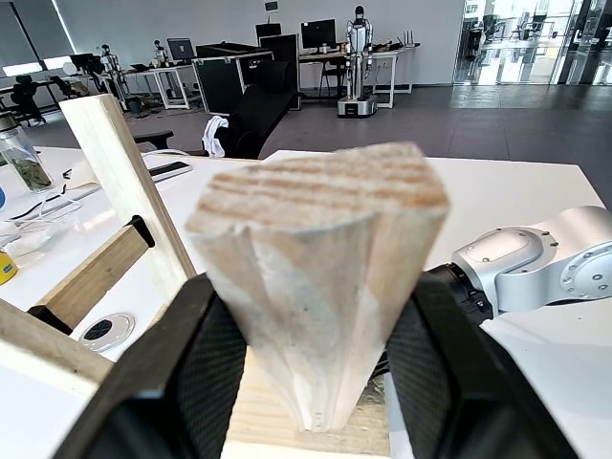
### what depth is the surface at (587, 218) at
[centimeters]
20.4 cm

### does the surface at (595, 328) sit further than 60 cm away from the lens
No

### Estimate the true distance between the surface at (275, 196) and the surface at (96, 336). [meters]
0.352 m

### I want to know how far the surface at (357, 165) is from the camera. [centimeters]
6.7 cm

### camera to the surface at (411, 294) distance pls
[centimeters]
7.0 cm

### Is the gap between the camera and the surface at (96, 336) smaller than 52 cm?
Yes

